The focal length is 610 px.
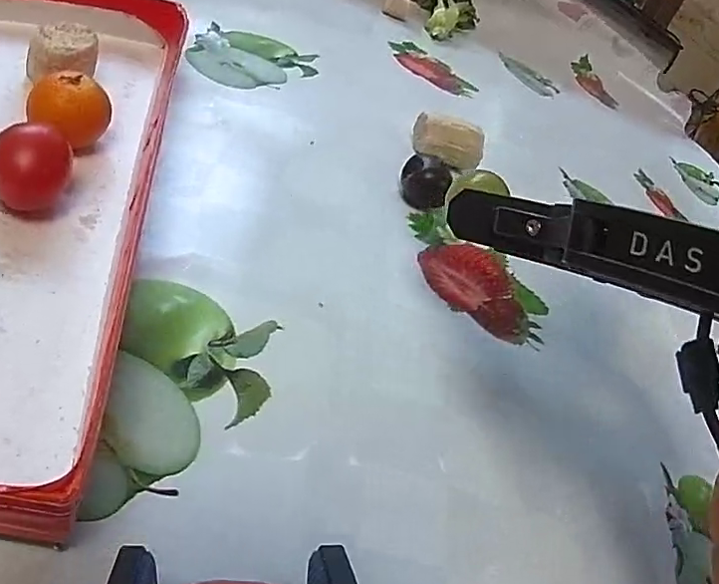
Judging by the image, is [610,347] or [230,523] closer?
[230,523]

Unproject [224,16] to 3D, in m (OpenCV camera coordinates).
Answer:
(-0.084, -0.198, 0.398)

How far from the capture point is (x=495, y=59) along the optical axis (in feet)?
1.972

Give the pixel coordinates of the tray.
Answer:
[121,271]

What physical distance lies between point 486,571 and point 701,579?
13.3 centimetres

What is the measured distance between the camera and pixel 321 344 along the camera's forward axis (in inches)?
8.37

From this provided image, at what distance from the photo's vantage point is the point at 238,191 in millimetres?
255

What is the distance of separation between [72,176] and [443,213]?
18.1cm

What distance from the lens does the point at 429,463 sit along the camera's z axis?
0.197 m

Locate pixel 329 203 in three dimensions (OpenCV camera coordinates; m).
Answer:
(-0.013, -0.040, 0.276)

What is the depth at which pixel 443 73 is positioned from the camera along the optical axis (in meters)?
0.488

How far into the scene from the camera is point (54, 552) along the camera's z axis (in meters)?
0.125

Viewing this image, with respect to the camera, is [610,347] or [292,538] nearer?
[292,538]

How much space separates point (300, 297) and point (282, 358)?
31mm

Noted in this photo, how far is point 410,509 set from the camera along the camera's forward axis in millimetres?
182

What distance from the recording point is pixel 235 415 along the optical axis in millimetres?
177

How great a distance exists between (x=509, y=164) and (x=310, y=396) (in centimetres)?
27.1

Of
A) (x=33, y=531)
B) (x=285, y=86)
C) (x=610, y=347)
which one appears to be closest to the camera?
(x=33, y=531)
